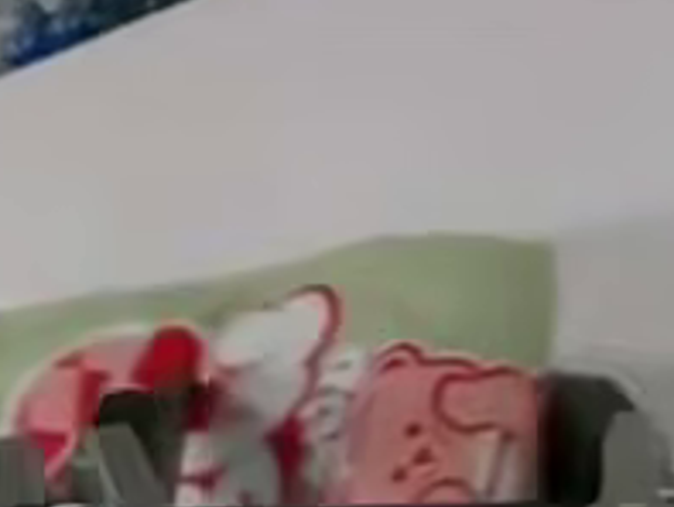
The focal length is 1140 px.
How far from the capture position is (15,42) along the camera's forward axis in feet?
4.55

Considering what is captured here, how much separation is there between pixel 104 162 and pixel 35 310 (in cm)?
7.3

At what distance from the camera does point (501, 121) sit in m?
0.30

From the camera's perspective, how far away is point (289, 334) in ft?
0.83

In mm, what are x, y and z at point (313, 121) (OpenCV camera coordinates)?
(-8, -41, 350)

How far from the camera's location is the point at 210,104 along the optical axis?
39.6 centimetres

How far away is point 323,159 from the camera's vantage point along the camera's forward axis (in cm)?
33.2

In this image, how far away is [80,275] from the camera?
357mm

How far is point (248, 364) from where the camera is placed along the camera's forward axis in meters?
0.25

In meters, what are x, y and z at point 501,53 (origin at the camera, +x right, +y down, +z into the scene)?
(0.047, -0.058, 0.325)

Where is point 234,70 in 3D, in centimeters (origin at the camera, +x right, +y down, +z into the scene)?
(-3.7, -6.6, 40.4)

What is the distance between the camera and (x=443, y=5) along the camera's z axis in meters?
0.36

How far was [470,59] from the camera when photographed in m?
0.33
